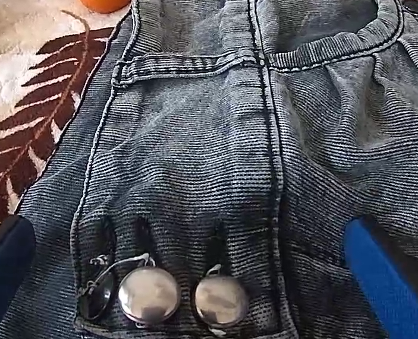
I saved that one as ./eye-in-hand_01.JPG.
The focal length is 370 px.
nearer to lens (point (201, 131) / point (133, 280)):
Point (133, 280)
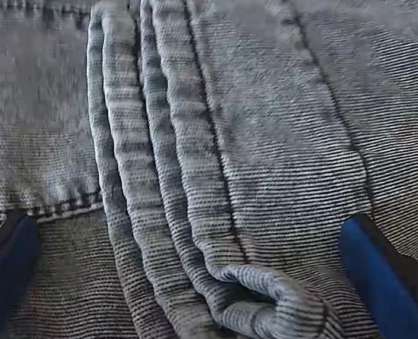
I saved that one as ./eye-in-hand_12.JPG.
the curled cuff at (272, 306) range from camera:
9.9 cm
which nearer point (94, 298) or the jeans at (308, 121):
Point (94, 298)
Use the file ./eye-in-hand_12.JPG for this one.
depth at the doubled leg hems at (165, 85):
12.9 cm
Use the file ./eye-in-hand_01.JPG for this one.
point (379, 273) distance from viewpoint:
8.5 cm
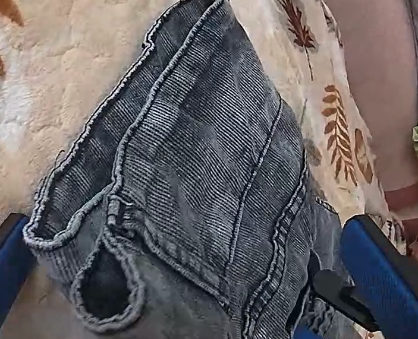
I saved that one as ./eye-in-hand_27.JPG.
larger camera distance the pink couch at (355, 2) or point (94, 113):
The pink couch at (355, 2)
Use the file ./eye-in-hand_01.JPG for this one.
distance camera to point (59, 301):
11.2 cm
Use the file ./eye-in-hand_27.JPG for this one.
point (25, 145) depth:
10.8 cm
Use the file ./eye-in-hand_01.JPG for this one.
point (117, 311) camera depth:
9.2 cm
